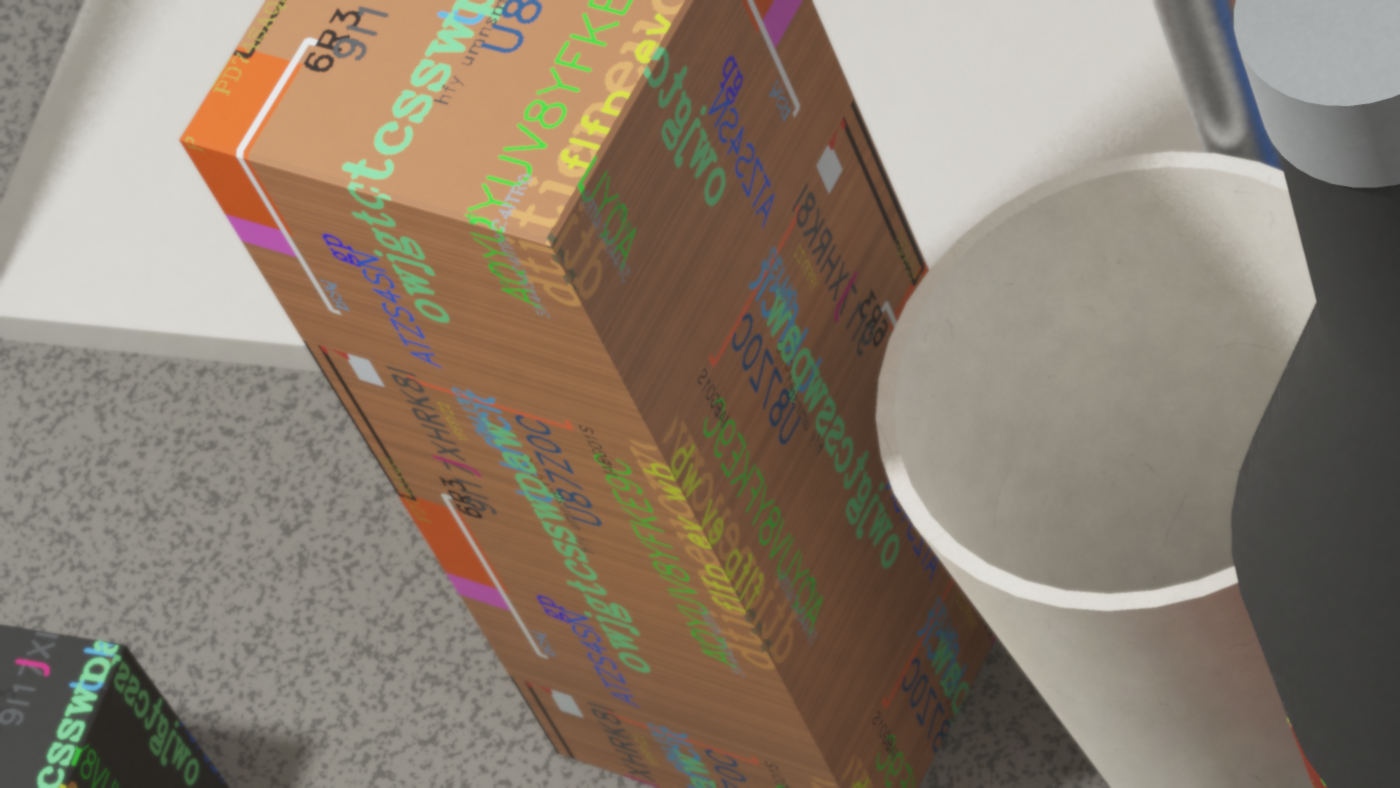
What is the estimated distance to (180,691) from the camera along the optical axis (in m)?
0.991

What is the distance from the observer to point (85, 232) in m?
1.048

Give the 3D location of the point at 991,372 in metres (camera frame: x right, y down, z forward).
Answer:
(0.049, -0.004, 0.872)

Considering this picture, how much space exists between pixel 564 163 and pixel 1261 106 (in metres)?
0.172

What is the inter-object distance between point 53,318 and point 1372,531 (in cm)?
41.9

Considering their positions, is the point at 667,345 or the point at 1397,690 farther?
the point at 667,345

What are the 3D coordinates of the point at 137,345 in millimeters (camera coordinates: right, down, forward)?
(-112, -10, 1036)

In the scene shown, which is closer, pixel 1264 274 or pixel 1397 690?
pixel 1397 690

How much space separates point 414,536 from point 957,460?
163mm

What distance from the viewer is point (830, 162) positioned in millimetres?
840

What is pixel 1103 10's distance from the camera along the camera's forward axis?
39.60 inches

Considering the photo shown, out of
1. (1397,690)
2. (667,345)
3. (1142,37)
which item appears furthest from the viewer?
(1142,37)

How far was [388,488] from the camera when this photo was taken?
1003mm

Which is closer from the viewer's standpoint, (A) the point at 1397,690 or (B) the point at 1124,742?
(A) the point at 1397,690

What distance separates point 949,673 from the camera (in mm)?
931

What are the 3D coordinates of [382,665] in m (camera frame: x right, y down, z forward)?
(-0.060, 0.051, 0.981)

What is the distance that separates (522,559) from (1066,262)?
0.105 m

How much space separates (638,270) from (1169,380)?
0.135m

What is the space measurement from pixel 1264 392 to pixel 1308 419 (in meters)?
0.210

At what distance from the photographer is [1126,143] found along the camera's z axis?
0.987 metres

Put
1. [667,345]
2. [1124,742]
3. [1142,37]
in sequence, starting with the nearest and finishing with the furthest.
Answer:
[667,345] < [1124,742] < [1142,37]

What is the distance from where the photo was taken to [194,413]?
1026 millimetres

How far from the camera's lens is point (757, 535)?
85.2cm
